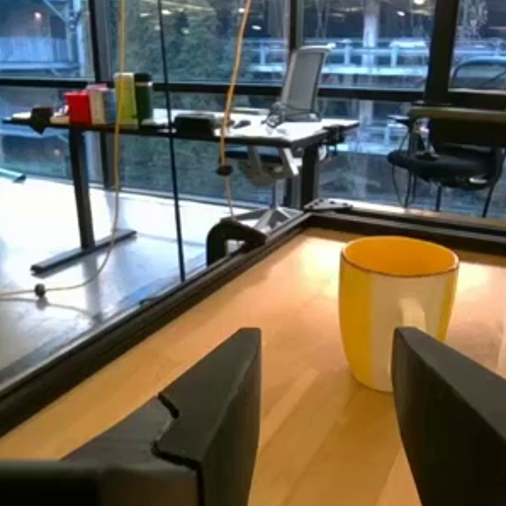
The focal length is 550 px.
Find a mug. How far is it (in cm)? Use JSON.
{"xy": [411, 303], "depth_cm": 37.5}
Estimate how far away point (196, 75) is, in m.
3.454
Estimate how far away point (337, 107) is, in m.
3.199
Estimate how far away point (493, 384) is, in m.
0.079
